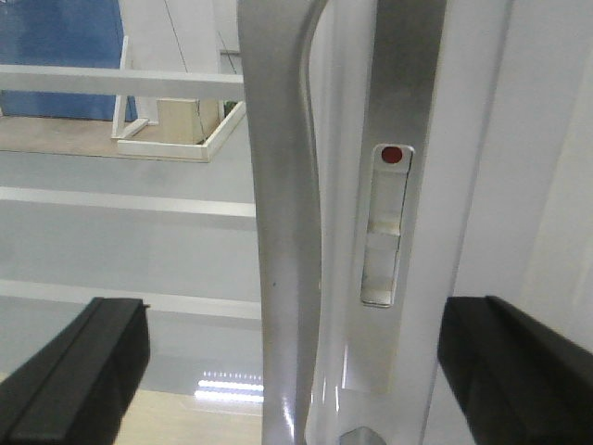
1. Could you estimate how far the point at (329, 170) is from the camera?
Roughly 26.1 centimeters from the viewpoint.
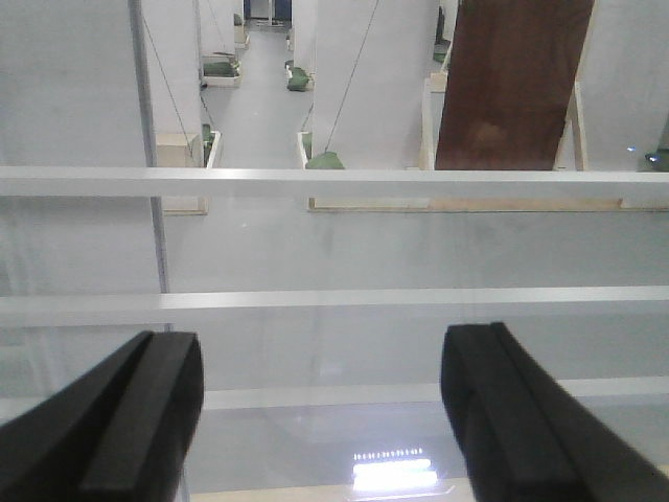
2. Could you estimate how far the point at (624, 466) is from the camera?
Roughly 6.9 centimeters from the viewpoint.
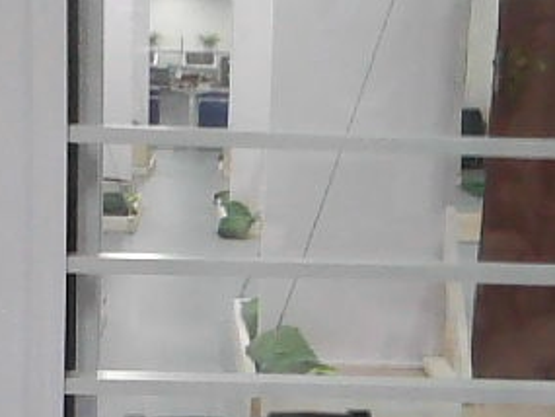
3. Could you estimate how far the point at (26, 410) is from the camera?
Roughly 49.3 centimeters from the viewpoint.
